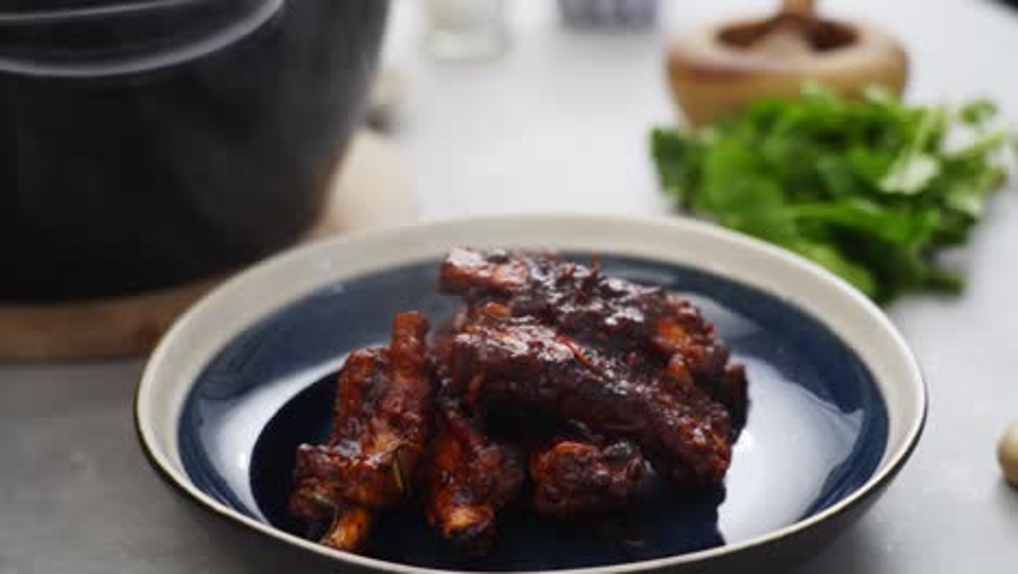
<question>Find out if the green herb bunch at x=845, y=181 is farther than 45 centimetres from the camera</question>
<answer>Yes</answer>
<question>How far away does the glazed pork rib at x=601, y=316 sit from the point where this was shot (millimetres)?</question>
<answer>714 millimetres</answer>
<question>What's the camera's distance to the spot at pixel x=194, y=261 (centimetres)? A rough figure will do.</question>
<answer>87 centimetres</answer>
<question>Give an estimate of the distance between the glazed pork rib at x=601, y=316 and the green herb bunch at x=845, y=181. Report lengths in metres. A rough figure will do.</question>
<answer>0.24 metres</answer>
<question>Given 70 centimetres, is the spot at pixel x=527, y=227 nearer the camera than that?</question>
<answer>No</answer>
